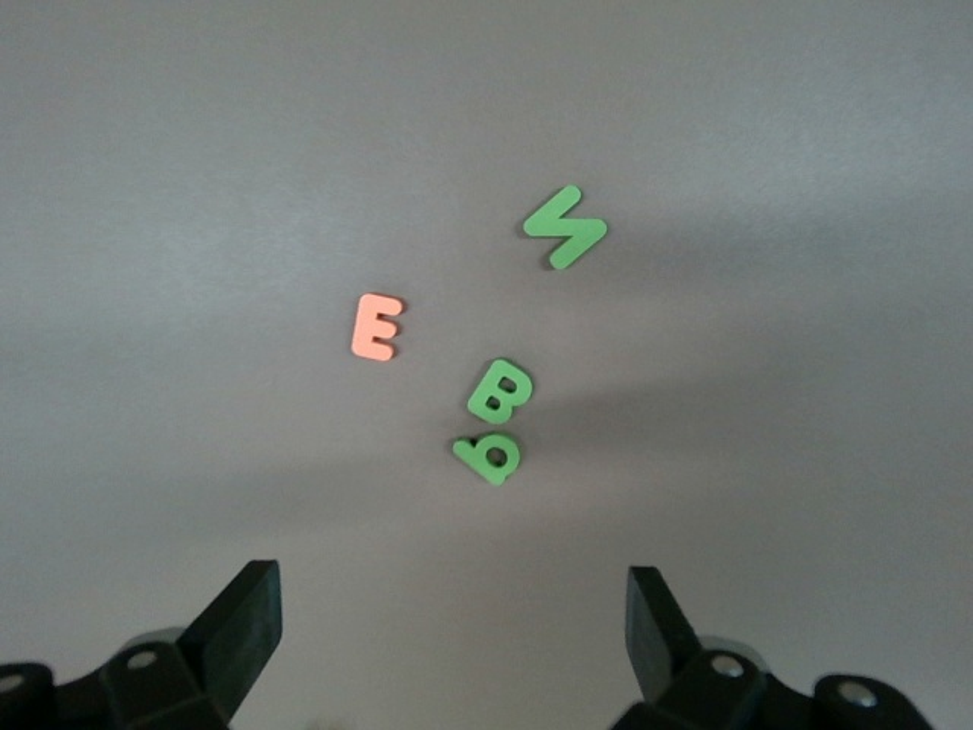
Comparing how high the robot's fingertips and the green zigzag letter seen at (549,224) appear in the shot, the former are lower.
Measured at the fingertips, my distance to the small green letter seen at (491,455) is 5.9 inches.
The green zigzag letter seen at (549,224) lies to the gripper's right.
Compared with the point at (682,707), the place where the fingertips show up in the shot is higher.
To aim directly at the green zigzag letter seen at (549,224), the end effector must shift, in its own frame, up.
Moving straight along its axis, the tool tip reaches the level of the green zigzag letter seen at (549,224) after 5.1 inches.
